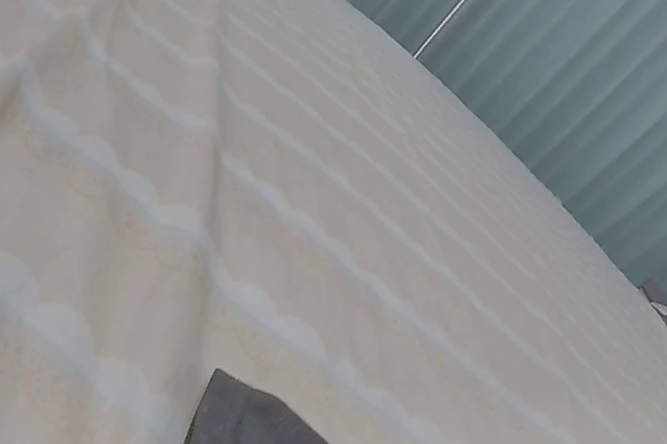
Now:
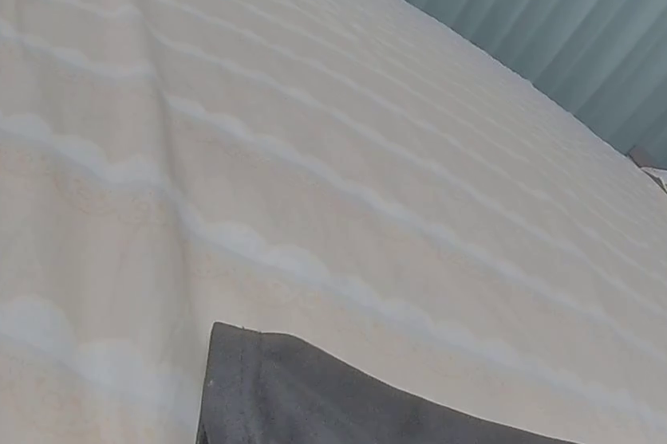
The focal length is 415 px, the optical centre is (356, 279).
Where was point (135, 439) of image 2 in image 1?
out of view
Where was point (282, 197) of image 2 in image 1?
[300, 271]
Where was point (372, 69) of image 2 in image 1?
[411, 166]
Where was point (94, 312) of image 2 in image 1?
[116, 333]
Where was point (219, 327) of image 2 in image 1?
[218, 373]
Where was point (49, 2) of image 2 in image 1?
[141, 34]
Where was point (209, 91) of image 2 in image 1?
[260, 157]
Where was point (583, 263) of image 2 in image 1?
[566, 388]
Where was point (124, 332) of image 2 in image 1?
[137, 357]
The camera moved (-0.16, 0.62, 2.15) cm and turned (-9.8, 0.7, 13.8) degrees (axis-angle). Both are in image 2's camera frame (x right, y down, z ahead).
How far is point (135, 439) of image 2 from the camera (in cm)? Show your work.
In image 1: out of view, so can't triangulate
Estimated depth ≈ 10.2 cm
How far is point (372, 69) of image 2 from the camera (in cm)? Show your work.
In image 1: (411, 166)
Lens distortion: too large to triangulate
Estimated depth ≈ 39.4 cm
